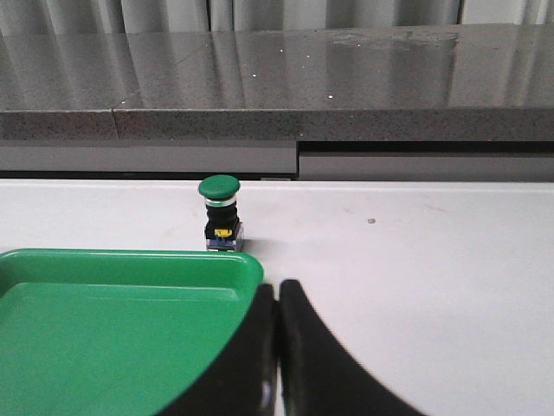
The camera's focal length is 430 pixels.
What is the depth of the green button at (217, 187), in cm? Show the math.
Actual span ≈ 3.6 cm
Opposite edges: (198, 187), (239, 187)
Apparent span = 239 − 198 = 41 px
Distance from the camera = focal length × actual span ÷ apparent span = 430 × 3.6 ÷ 41 = 37.8 cm
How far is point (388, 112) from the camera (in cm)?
48.8
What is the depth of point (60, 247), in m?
0.445
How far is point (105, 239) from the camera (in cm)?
45.4
